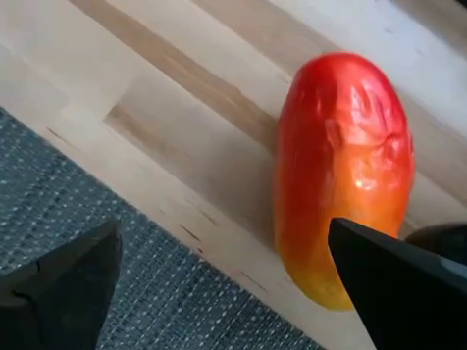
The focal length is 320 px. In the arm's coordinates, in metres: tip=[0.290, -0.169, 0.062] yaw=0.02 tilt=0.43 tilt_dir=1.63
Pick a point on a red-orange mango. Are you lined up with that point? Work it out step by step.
Red-orange mango: pixel (346, 168)
Spot straight below the gripper: (221, 218)
Gap right in the picture ≈ 0.046 m
Gap up in the picture ≈ 0.024 m
Picture right, in the arm's axes = (cos(yaw), sin(yaw)) = (cos(0.02), sin(0.02)) = (1.000, 0.020)
Picture up, in the arm's axes = (-sin(yaw), cos(yaw)) = (-0.020, 1.000)
Move = gap right · picture right + gap up · picture up = 0.046 · (1.000, 0.020) + 0.024 · (-0.020, 1.000) = (0.046, 0.025) m
New position = tip + move = (0.290, -0.169) + (0.046, 0.025) = (0.336, -0.144) m
Distance to move = √(0.046² + 0.025²) = 0.052 m
Lined up (within 0.02 m)? 0.052 ≥ 0.02, so no
